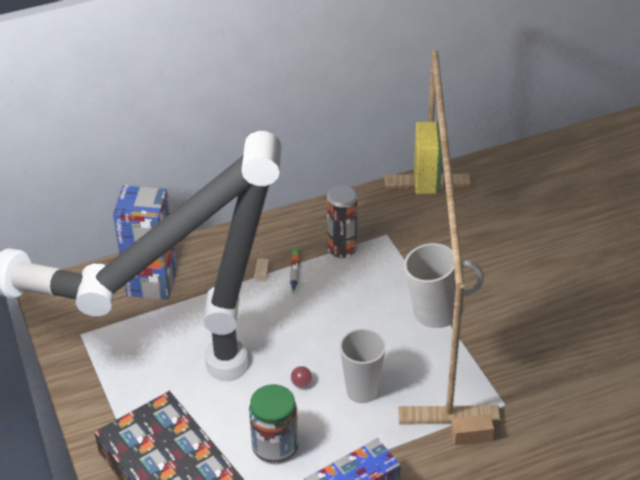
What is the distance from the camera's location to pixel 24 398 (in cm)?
335.5

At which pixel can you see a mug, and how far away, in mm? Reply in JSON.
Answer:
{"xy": [437, 292], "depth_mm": 1964}

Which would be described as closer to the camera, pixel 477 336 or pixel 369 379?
pixel 369 379

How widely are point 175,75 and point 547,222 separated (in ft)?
2.379

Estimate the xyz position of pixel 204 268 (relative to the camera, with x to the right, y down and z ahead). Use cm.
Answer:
(-20.5, 5.1, 237.0)

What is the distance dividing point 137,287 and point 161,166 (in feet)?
1.007

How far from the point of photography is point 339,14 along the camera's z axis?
8.003ft

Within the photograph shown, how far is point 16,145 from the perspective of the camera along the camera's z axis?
235.6 cm

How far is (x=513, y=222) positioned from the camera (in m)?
2.444

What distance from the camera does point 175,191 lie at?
2.572m

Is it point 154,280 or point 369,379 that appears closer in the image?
point 369,379

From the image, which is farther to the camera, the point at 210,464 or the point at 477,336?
the point at 477,336

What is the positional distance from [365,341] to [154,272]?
0.398 m

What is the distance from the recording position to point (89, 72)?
2313mm

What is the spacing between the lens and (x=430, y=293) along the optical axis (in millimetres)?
1965

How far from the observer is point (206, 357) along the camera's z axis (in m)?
2.176

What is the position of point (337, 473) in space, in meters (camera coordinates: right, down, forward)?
(0.026, 0.343, 1.962)

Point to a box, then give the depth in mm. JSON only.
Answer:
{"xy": [472, 429], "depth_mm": 2069}

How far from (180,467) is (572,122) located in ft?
4.274
